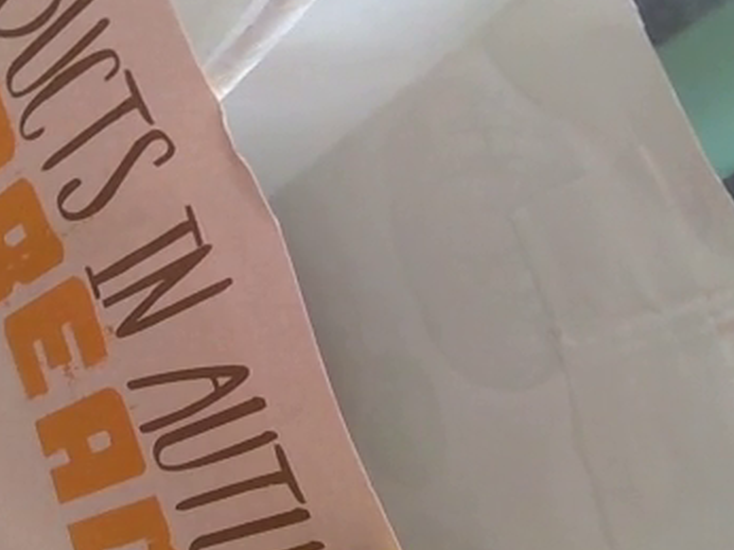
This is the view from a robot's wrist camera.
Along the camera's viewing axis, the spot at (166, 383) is 11.0 cm out.
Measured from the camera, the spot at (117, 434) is 11.5 cm away.
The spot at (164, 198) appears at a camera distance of 10.8 cm.
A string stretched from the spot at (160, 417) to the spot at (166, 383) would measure 0.5 cm.
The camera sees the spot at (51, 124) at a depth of 11.7 cm.
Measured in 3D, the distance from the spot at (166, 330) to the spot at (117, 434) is 1.8 cm.
